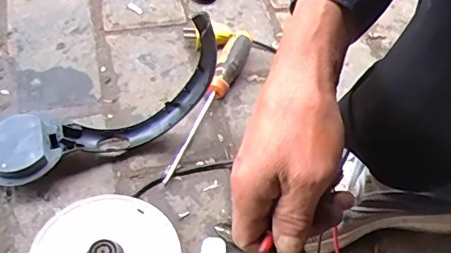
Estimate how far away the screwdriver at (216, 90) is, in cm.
58.5
